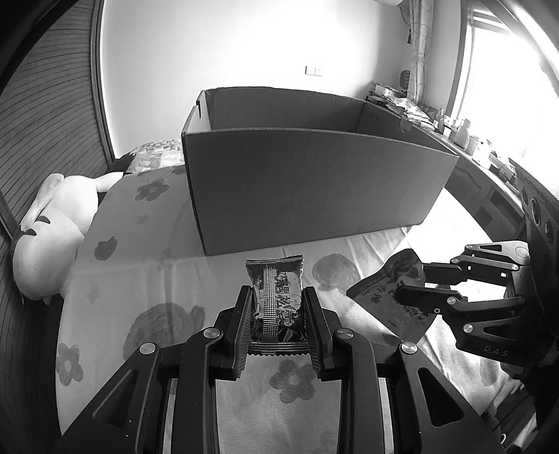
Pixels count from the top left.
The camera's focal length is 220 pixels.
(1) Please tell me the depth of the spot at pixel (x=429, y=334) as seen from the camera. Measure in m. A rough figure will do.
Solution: 0.15 m
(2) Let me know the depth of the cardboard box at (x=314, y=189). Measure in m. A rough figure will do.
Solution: 0.16 m
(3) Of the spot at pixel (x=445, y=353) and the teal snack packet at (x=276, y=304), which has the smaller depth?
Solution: the teal snack packet at (x=276, y=304)
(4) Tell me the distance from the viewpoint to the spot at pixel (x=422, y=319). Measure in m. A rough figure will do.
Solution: 0.13 m
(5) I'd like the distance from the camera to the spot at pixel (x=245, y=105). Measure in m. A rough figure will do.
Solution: 0.29 m
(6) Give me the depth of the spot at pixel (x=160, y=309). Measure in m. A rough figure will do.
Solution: 0.15 m
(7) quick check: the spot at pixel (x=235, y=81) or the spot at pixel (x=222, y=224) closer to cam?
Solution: the spot at pixel (x=222, y=224)
